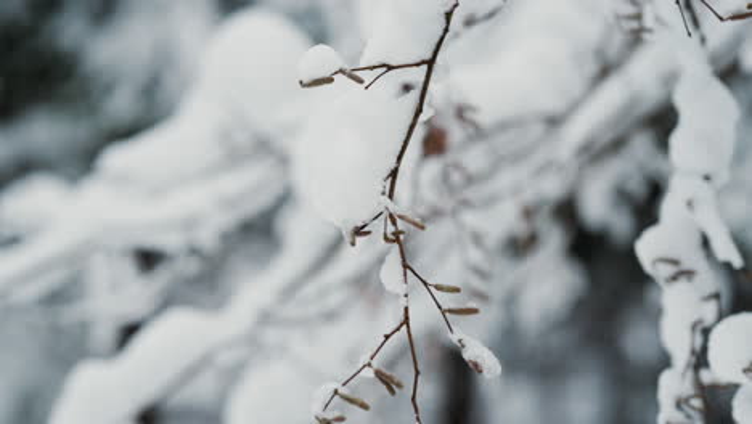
- I want to know how far the spot at pixel (412, 26) is from the camera.
- Depth: 21.5 in.
- depth of the ice crystal on bud seen at (478, 355)
- Approximately 20.4 in.
- From the camera, how far is the slender branch seen at (368, 362)?
- Looks like 21.1 in.
- Estimate the real-world distance between the ice crystal on bud seen at (478, 355) and the slender branch seen at (368, 362).
- Best guess: 2.6 in.
- please estimate depth for the spot at pixel (711, 140)
- 26.3 in, roughly.
- I'm wondering how far the spot at pixel (412, 26) is from the spot at pixel (711, 140).
- approx 10.4 in
- I want to know how far the spot at pixel (683, 323) is from the camera.
- 26.0 in or so.
- depth of the spot at pixel (696, 320)
- 26.1 in.
